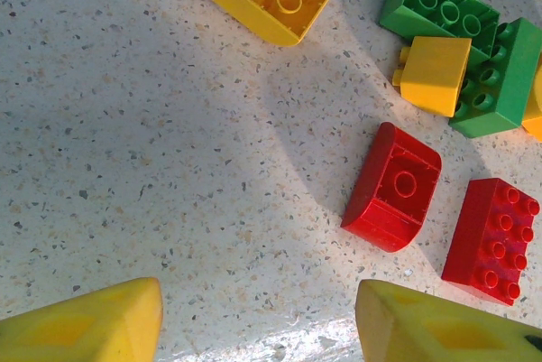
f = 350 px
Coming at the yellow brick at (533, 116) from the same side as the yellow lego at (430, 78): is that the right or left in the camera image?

left

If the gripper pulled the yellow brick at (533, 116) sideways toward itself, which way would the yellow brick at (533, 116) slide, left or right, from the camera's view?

left

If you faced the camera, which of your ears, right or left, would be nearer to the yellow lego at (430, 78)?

left

